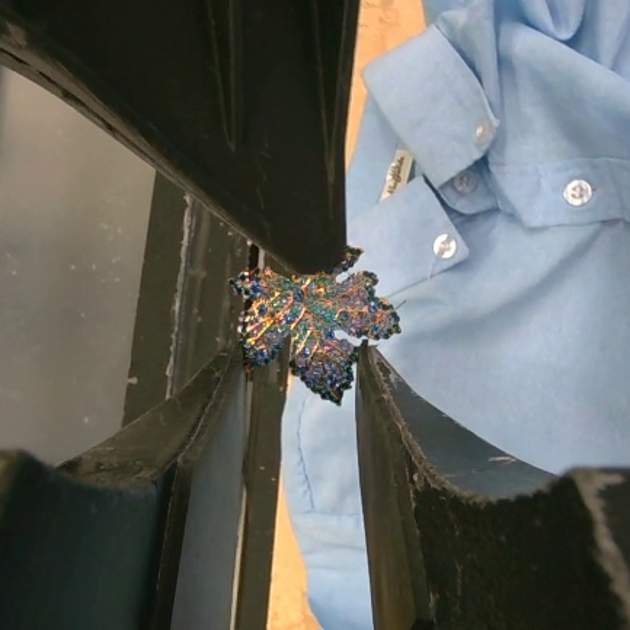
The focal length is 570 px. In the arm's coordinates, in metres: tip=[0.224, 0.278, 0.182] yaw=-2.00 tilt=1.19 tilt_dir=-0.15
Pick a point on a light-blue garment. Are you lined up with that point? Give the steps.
Light-blue garment: at (584, 63)
Spot straight below the gripper: (301, 358)
Error right in the picture: about 0.061 m
Error up in the picture: about 0.126 m
Picture right, in the arm's axes = (cos(yaw), sin(yaw)) = (cos(-2.00), sin(-2.00)) = (-0.416, -0.909)
Picture up, in the arm's axes = (-sin(yaw), cos(yaw)) = (0.909, -0.416)
Move = error right * picture right + error up * picture up = 0.061 * (-0.416, -0.909) + 0.126 * (0.909, -0.416) = (0.089, -0.108) m
Goal = tip + move = (0.224, 0.278) + (0.089, -0.108) = (0.313, 0.170) m
Length of the move = sqrt(0.089^2 + (-0.108)^2) = 0.140 m
Lined up (within 0.02 m)? 0.140 >= 0.02, so no
